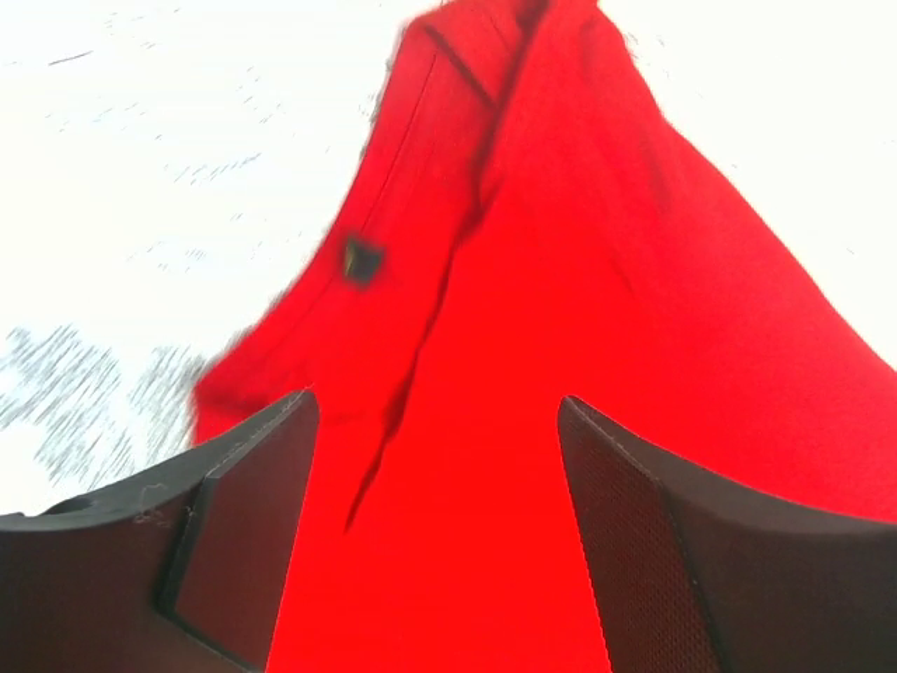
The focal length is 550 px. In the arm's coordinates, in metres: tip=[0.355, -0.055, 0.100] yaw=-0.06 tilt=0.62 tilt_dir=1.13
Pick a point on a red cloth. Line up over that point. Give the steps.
Red cloth: at (571, 253)
Spot straight below the gripper: (383, 327)
Offset right in the picture ≈ 0.077 m
Offset up in the picture ≈ 0.029 m
Picture right, in the arm's axes = (cos(yaw), sin(yaw)) = (cos(-0.06), sin(-0.06)) = (0.998, -0.060)
Picture up, in the arm's axes = (-sin(yaw), cos(yaw)) = (0.060, 0.998)
Move = offset right · picture right + offset up · picture up = 0.077 · (0.998, -0.060) + 0.029 · (0.060, 0.998) = (0.079, 0.024) m
Target = tip + move = (0.355, -0.055) + (0.079, 0.024) = (0.434, -0.031) m
Distance to move = √(0.079² + 0.024²) = 0.083 m
Lined up already (within 0.02 m)? 0.083 ≥ 0.02, so no
